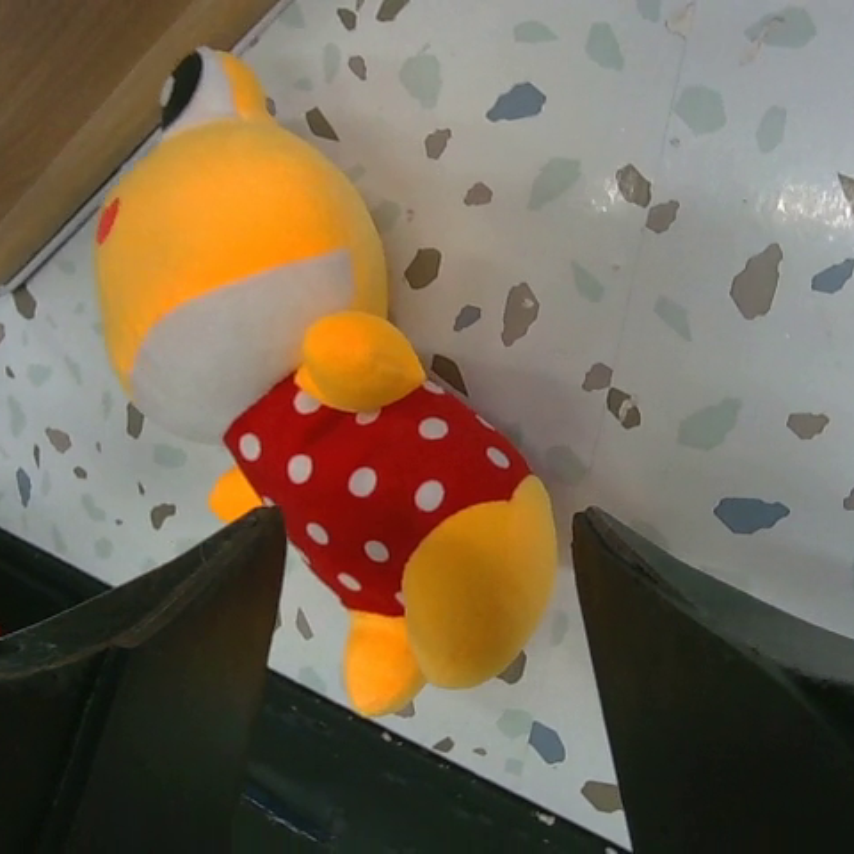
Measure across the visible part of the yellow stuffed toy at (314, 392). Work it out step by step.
Actual size ≈ 16.9 cm
Edge pixels: (144, 156), (509, 662)
Apparent size = √((509 − 144)² + (662 − 156)²) = 624 px
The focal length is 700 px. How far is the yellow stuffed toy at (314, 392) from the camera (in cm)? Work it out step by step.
Distance = focal length × actual size ÷ apparent size = 700 × 16.9 ÷ 624 = 19.0 cm
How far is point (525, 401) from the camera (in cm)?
23.3
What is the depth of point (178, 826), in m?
0.089
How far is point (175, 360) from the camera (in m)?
0.192
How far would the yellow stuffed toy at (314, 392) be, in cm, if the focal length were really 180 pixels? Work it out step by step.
Distance = focal length × actual size ÷ apparent size = 180 × 16.9 ÷ 624 = 4.9 cm
